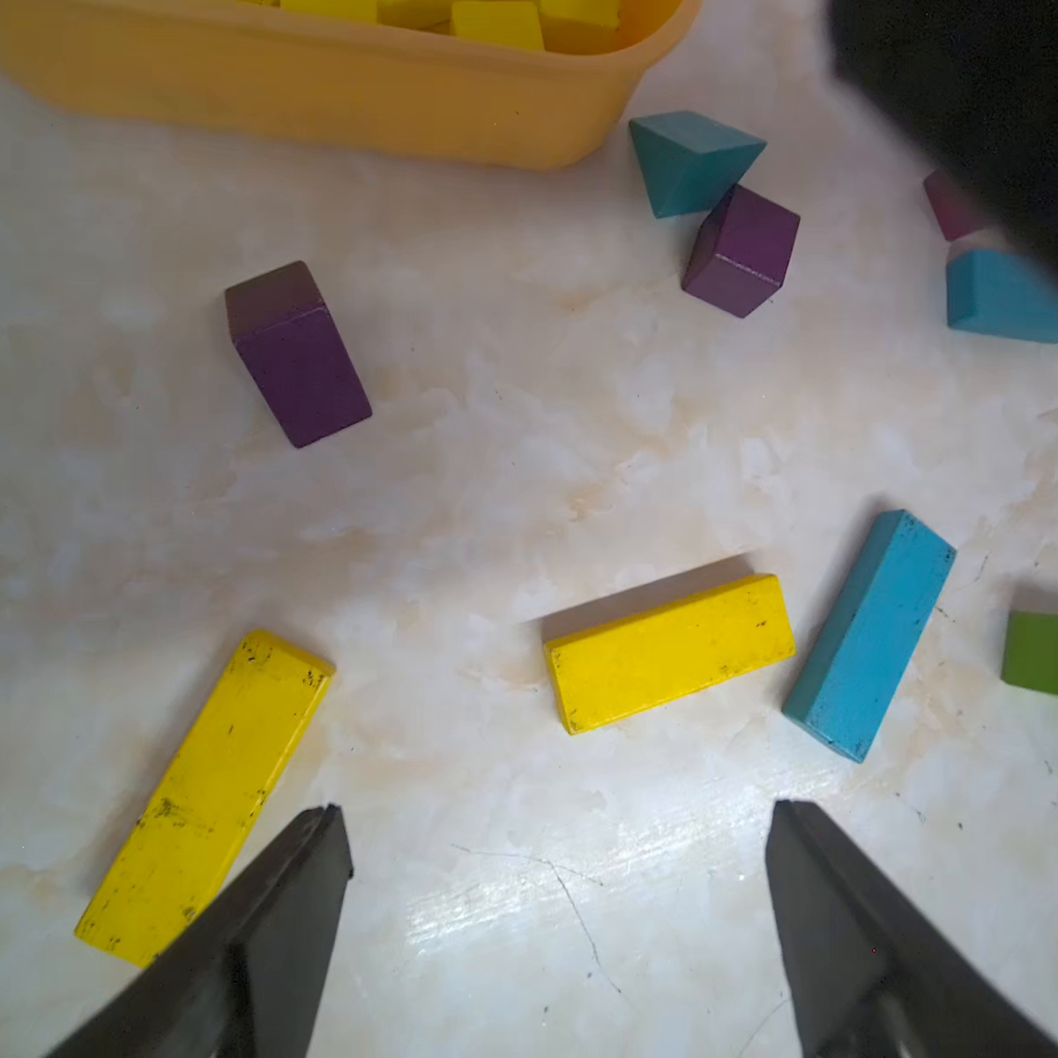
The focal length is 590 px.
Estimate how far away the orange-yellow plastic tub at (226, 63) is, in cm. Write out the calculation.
True size ≈ 19.3 cm
Edge pixels: (21, 85), (637, 85)
Size in the image = 637 - 21 = 616 px
Distance = focal length × true size / size in the image = 590 × 19.3 / 616 = 18.5 cm
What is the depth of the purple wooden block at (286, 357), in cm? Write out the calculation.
True size ≈ 2.9 cm
Edge pixels: (251, 374), (338, 334)
Size in the image = √((338 - 251)² + (374 - 334)²) = 96 px
Distance = focal length × true size / size in the image = 590 × 2.9 / 96 = 17.8 cm
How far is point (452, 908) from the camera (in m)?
0.20
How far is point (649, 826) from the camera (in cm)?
21.8
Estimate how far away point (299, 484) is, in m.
0.20
